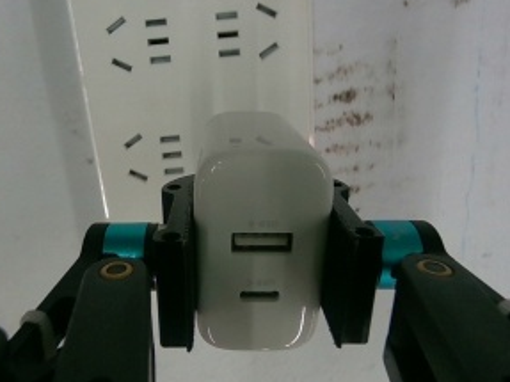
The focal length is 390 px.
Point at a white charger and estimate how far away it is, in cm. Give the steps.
Position in the image: (262, 187)
Opposite edges: (198, 230), (326, 230)
Span in the image = 326 − 198 = 128 px
Actual span ≈ 2.8 cm
Distance from the camera = focal length × actual span ÷ span in the image = 390 × 2.8 ÷ 128 = 8.5 cm
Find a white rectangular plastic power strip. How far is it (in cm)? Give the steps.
Position in the image: (194, 38)
Opposite edges: (87, 95), (311, 95)
Span in the image = 311 − 87 = 224 px
Actual span ≈ 8.4 cm
Distance from the camera = focal length × actual span ÷ span in the image = 390 × 8.4 ÷ 224 = 14.6 cm
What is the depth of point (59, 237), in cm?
19.2
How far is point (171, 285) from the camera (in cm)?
7.9
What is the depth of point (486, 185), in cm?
18.6
